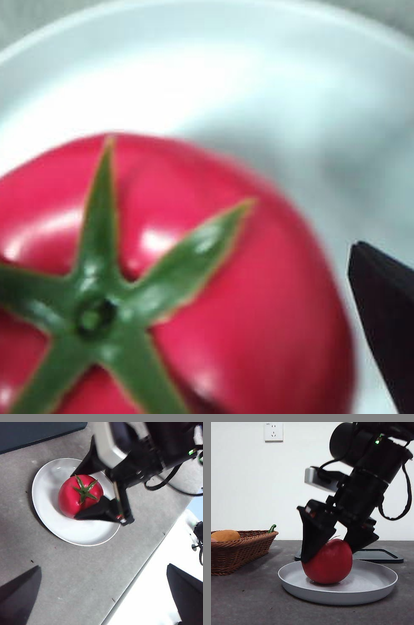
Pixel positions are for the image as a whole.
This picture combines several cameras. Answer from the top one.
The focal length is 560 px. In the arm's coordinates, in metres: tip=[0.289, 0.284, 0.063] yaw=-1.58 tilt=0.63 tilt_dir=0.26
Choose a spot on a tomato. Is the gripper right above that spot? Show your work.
Tomato: at (144, 304)
Spot straight below the gripper: (159, 261)
Offset right in the image ≈ 0.003 m
Offset up in the image ≈ -0.006 m
Image right, in the arm's axes = (cos(yaw), sin(yaw)) = (cos(-1.58), sin(-1.58)) = (-0.009, -1.000)
Image up, in the arm's axes = (-sin(yaw), cos(yaw)) = (1.000, -0.009)
Move = offset right × image right + offset up × image up = 0.003 × (-0.009, -1.000) + (-0.006) × (1.000, -0.009) = (-0.006, -0.003) m
Goal = tip + move = (0.289, 0.284) + (-0.006, -0.003) = (0.283, 0.281) m
Length of the move = √((-0.006)² + (-0.003)²) = 0.007 m
Lined up (within 0.02 m)? 0.007 < 0.02, so yes
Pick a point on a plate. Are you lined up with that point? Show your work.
Plate: at (245, 67)
Spot straight below the gripper: (159, 261)
Offset right in the image ≈ 0.019 m
Offset up in the image ≈ 0.052 m
Image right, in the arm's axes = (cos(yaw), sin(yaw)) = (cos(-1.58), sin(-1.58)) = (-0.009, -1.000)
Image up, in the arm's axes = (-sin(yaw), cos(yaw)) = (1.000, -0.009)
Move = offset right × image right + offset up × image up = 0.019 × (-0.009, -1.000) + 0.052 × (1.000, -0.009) = (0.052, -0.019) m
Goal = tip + move = (0.289, 0.284) + (0.052, -0.019) = (0.341, 0.265) m
Length of the move = √(0.052² + (-0.019)²) = 0.055 m
Lined up (within 0.02 m)? 0.055 ≥ 0.02, so no
